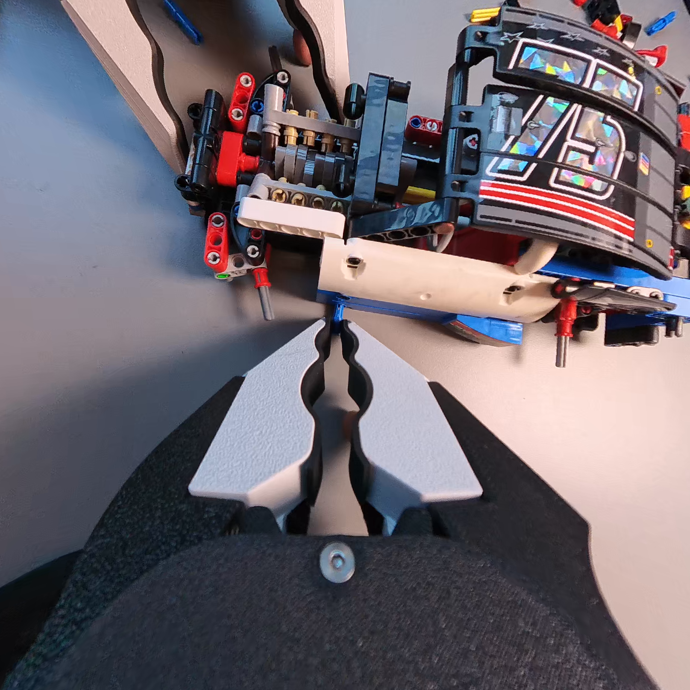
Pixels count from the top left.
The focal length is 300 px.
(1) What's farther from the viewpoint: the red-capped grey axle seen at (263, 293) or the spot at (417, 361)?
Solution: The spot at (417, 361)
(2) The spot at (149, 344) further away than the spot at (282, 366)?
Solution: Yes
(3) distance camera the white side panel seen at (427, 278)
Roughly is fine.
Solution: 12 centimetres
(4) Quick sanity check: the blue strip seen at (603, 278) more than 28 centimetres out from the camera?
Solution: No
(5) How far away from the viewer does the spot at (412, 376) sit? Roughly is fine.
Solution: 10 centimetres
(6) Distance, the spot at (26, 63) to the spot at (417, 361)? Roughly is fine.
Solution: 24 centimetres
